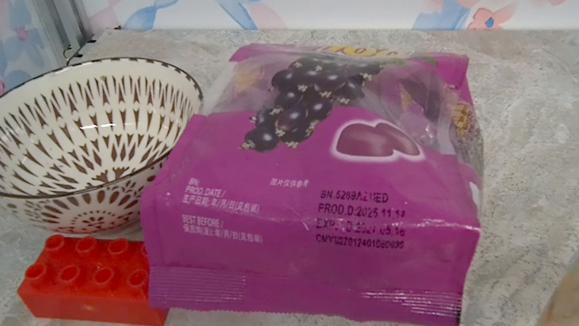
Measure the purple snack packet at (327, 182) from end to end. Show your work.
True span ≈ 12.9 cm
Endpoints: (161, 170), (480, 193)
Span in the image = √((480 − 161)² + (193 − 170)²) = 320 px
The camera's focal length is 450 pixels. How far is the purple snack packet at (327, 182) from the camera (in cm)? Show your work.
Depth = focal length × true span ÷ span in the image = 450 × 12.9 ÷ 320 = 18.1 cm
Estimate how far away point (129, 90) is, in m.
0.265
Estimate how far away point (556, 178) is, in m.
0.263
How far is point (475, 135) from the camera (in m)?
0.225
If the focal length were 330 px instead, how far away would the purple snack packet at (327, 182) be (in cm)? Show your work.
Depth = focal length × true span ÷ span in the image = 330 × 12.9 ÷ 320 = 13.3 cm
